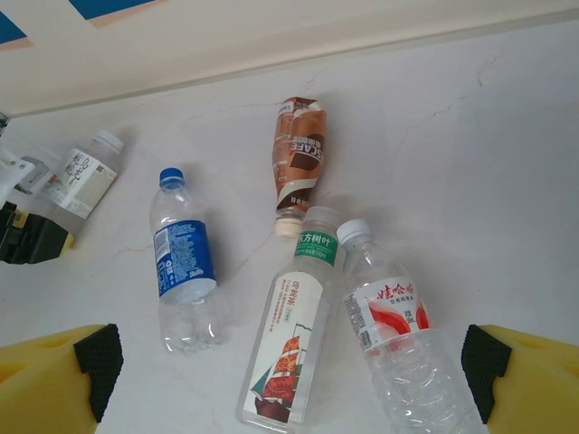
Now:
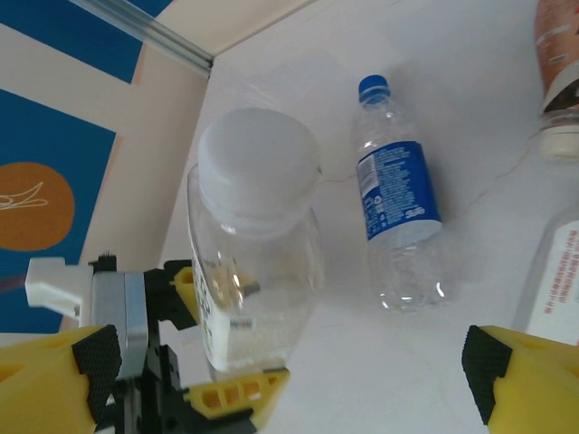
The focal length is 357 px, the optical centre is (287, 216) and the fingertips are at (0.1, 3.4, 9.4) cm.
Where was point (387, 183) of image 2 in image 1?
[177, 251]
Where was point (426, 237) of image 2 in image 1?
[204, 293]
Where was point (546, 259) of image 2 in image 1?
[271, 298]
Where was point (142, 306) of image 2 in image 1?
out of view
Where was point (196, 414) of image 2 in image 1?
out of view
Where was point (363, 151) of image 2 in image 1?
[159, 225]
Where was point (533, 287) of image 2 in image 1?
[265, 317]
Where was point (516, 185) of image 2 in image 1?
[264, 255]
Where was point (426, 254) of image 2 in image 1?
[203, 306]
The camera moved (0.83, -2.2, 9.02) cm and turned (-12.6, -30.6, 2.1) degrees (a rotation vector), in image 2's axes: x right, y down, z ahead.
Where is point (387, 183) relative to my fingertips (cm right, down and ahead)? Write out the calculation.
Same point in image 1: (177, 251)
Lens distortion: small, but the point shifts too little to triangulate reliably
Depth by eye ≈ 29.6 cm
Right of the camera = (x - centre x) * depth / focal length = (387 - 287) * 29.6 / 357 = 8.3 cm
Down from the camera = (y - centre y) * depth / focal length = (183 - 216) * 29.6 / 357 = -2.7 cm
From the fingertips = (right, down, depth) - fingertips = (8.3, -2.7, 29.6) - (0.1, 3.4, 9.4) = (8.2, -6.1, 20.2) cm
Between the fingers? no
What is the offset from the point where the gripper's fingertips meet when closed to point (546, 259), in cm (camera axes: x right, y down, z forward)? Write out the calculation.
Same point in image 1: (271, 298)
Lens distortion: small
With the camera's turn undone = (271, 298) rotated by (12.6, 30.6, -2.1) degrees = (477, 218)
Disparity in x = 477 - 546 = -69 px
Pixels from centre = 477 - 287 = 190 px
Depth = (focal length * move right - pixels from centre * move ahead) / disparity = (357 * 0.83 - 190 * 9.02) / (-69) = (296.31 - 1713.8) / (-69) = -1417.49 / (-69) = 20.5 cm
Right of the camera ≈ 15.1 cm
Down from the camera ≈ 2.4 cm
From the fingertips = (right, down, depth) - fingertips = (15.1, 2.4, 20.5) - (0.1, 3.4, 9.4) = (15.0, -1.0, 11.1) cm
Between the fingers? no
